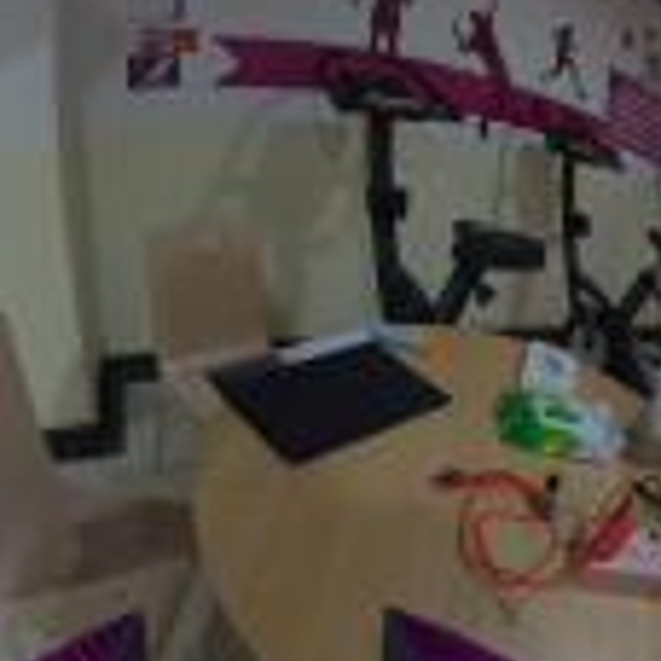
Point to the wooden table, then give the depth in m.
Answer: (344, 507), 0.6 m
